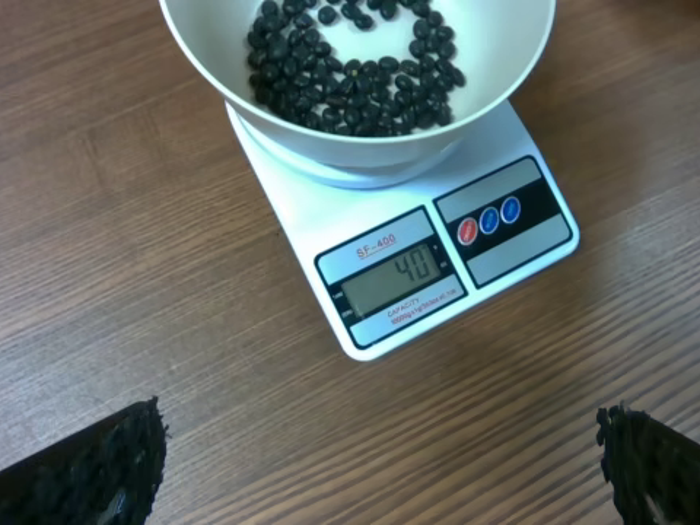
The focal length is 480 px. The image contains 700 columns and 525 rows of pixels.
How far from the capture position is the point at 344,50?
0.846ft

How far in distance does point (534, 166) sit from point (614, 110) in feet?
0.297

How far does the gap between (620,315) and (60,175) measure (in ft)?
1.098

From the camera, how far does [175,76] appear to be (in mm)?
297

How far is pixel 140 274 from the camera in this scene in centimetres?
27.0

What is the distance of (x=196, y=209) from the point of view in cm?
27.9

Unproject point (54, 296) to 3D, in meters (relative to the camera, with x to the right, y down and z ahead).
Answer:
(-0.156, 0.018, 0.267)

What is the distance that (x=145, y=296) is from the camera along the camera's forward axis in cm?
26.7

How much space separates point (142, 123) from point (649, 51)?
337 millimetres

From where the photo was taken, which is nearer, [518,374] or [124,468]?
[124,468]

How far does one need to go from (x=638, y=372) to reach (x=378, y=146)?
20.7cm

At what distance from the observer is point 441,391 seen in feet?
0.845

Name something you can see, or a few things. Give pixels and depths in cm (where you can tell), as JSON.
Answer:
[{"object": "bowl", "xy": [366, 133]}, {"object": "scale", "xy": [423, 270], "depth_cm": 25.4}]

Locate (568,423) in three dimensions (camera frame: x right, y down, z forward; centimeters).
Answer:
(12.3, 9.1, 25.5)

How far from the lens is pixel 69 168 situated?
0.283 metres

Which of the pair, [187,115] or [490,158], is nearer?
[490,158]

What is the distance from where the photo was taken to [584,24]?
1.026 ft
